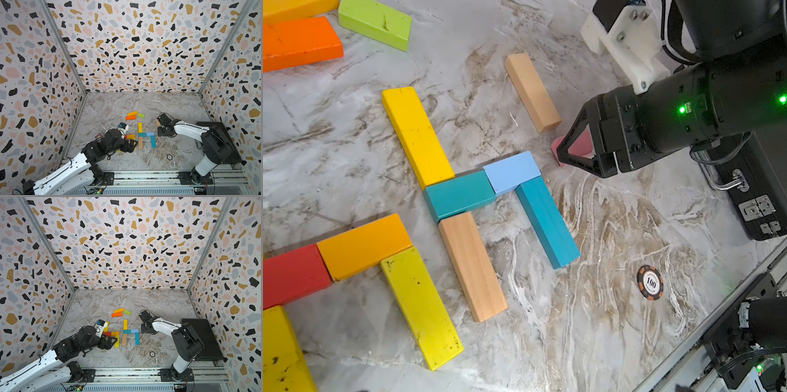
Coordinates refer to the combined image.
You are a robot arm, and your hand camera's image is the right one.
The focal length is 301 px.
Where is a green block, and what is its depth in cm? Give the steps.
Pixel: (375, 18)
Endpoints: (368, 36), (382, 3)
Size in the image = sqrt((382 - 368)**2 + (36 - 3)**2) = 36 px
Real size ~ 3.4 cm
Depth = focal length * real size / size in the image = 301 * 3.4 / 36 = 28.4 cm
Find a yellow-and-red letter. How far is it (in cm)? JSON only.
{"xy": [269, 281], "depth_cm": 19.8}
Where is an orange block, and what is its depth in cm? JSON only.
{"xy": [271, 47], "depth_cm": 24.0}
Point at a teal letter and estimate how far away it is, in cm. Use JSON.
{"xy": [458, 195], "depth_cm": 27.3}
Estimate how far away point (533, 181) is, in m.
0.314
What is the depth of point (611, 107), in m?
0.253
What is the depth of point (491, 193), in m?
0.288
